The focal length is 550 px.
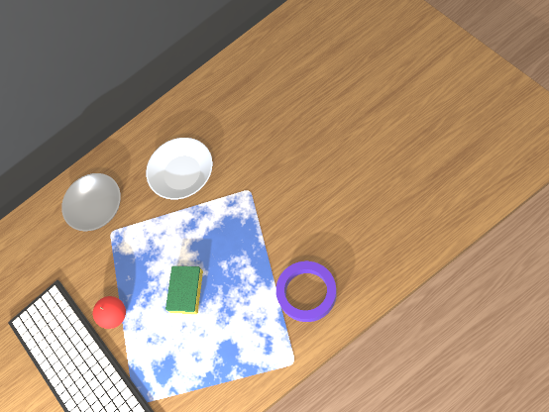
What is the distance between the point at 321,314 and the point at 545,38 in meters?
1.504

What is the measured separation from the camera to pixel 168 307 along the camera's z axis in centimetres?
100.5

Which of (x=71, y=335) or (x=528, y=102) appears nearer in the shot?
(x=71, y=335)

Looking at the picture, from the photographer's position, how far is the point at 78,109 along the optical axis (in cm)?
131.4

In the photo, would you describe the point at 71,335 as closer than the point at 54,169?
Yes

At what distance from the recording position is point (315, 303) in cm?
99.6

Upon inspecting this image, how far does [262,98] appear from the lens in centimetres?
119.5

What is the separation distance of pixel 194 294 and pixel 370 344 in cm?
80.3

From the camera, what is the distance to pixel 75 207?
114.6 centimetres

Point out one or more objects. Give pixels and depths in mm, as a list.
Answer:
- sponge [184,289]: 1015 mm
- bowl [91,202]: 1151 mm
- plate [178,168]: 1151 mm

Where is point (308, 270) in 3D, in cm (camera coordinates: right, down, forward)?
(6.2, 11.9, 100.6)

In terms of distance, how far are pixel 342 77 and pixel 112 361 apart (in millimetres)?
736

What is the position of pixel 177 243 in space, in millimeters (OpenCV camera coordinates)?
(-193, 74, 1085)

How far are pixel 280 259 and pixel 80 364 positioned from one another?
42.8cm

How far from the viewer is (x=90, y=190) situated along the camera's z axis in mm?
1160

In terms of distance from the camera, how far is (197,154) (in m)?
1.152

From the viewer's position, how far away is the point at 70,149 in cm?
138.6
